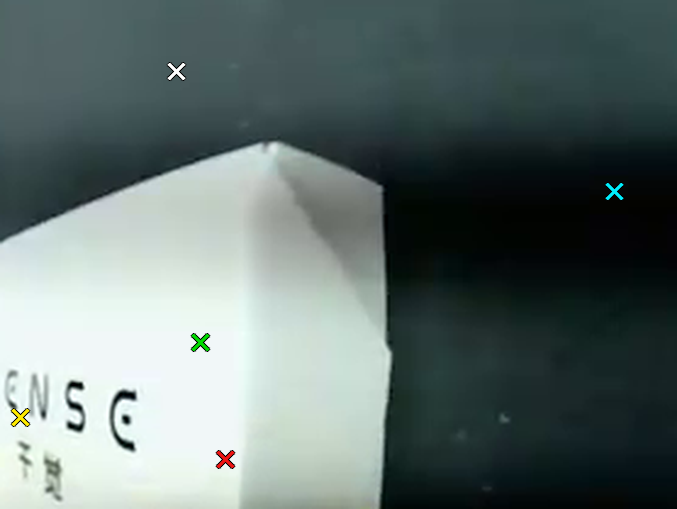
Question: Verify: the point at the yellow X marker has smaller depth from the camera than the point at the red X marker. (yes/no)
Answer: No.

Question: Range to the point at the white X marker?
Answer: 191 mm.

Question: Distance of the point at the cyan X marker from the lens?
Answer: 102 mm.

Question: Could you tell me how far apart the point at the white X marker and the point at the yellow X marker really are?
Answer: 149 mm.

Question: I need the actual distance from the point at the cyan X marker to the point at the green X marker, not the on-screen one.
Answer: 97 mm.

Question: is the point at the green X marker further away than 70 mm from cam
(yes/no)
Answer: Yes.

